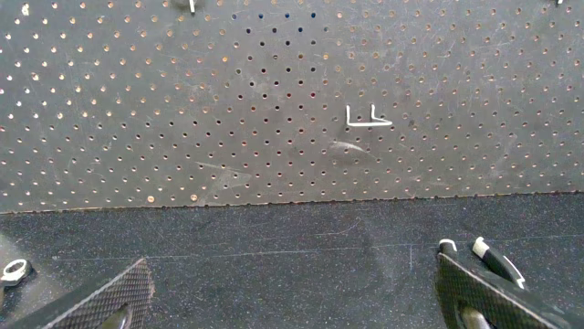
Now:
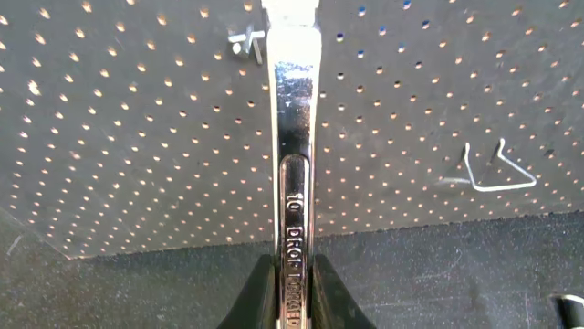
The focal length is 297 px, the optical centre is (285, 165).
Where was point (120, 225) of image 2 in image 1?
[50, 168]
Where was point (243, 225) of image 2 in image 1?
[166, 180]
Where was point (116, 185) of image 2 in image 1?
[59, 116]
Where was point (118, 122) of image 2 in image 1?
[80, 50]
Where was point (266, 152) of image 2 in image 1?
[193, 94]
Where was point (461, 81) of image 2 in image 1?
[331, 47]
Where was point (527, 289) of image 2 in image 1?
[413, 243]
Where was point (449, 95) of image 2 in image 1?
[325, 57]
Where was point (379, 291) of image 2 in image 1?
[281, 242]
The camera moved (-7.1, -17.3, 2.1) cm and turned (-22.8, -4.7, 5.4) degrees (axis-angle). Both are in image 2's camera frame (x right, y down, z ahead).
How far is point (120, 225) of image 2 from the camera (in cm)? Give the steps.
Match in image 1: (50, 168)
Lens distortion: small
With the camera's turn undone = (50, 168) rotated by (22.8, 4.7, -5.4) degrees = (70, 70)
Parallax in y = 70 - 225 = -155 px
Pixels from centre = 70 - 165 = -95 px
Depth = (focal length * move down - pixels from centre * move ahead) / parallax = (297 * (-17.3) - (-95) * 2.1) / (-155) = (-5138.1 - (-199.5)) / (-155) = -4938.6 / (-155) = 31.9 cm
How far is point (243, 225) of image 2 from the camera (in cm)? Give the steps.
Match in image 1: (166, 180)
Lens distortion: small
With the camera's turn undone = (166, 180) rotated by (22.8, 4.7, -5.4) degrees = (184, 70)
Parallax in y = 70 - 225 = -155 px
Pixels from centre = 70 - 165 = -95 px
Depth = (focal length * move down - pixels from centre * move ahead) / parallax = (297 * (-17.3) - (-95) * 2.1) / (-155) = (-5138.1 - (-199.5)) / (-155) = -4938.6 / (-155) = 31.9 cm
